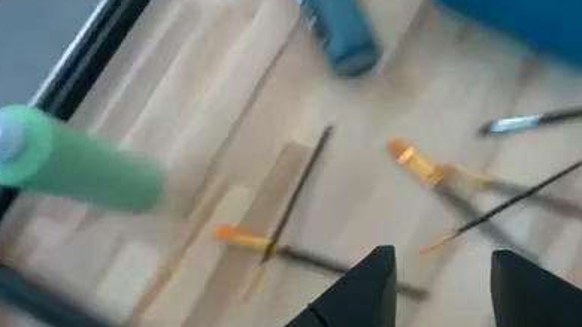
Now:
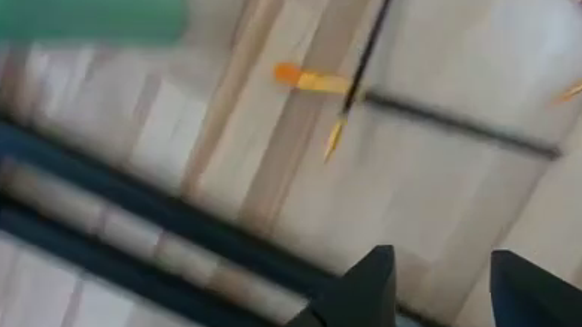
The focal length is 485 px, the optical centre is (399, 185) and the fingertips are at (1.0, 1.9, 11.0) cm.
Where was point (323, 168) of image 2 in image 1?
[243, 307]
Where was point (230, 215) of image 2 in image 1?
out of view
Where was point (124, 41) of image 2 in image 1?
[112, 203]
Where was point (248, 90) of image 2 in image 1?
[193, 248]
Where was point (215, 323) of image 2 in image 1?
out of view
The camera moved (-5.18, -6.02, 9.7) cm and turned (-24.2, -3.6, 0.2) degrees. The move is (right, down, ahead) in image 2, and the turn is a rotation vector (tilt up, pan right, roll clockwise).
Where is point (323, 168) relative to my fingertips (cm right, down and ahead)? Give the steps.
Match in image 1: (243, 307)
Lens distortion: small
Corrected for the turn = (243, 307) rotated by (24.2, 3.6, -0.2) degrees = (278, 99)
Parallax in y = 99 - 168 = -69 px
Pixels from centre = 99 - 185 = -86 px
Depth = (focal length * move down - pixels from centre * move ahead) / parallax = (485 * (-6.02) - (-86) * 9.7) / (-69) = (-2919.7 - (-834.2)) / (-69) = -2085.5 / (-69) = 30.2 cm
Right of the camera = (x - centre x) * depth / focal length = (323 - 399) * 30.2 / 485 = -4.7 cm
Down from the camera = (y - centre y) * depth / focal length = (168 - 185) * 30.2 / 485 = -1.1 cm
Offset = (right, down, depth) - fingertips = (-4.7, -1.1, 30.2) - (1.0, 1.9, 11.0) = (-5.7, -3.0, 19.2) cm
Is that point where the fingertips would close? no
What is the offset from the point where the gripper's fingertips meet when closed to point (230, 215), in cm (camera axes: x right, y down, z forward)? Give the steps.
Match in image 1: out of view, so can't triangulate
Depth ≈ 32.0 cm
Right of the camera = (x - centre x) * depth / focal length = (230 - 399) * 32.0 / 485 = -11.2 cm
Down from the camera = (y - centre y) * depth / focal length = (215 - 185) * 32.0 / 485 = 2.0 cm
Offset = (right, down, depth) - fingertips = (-11.2, 2.0, 32.0) - (1.0, 1.9, 11.0) = (-12.2, 0.1, 21.0) cm
Is that point where the fingertips would close? no
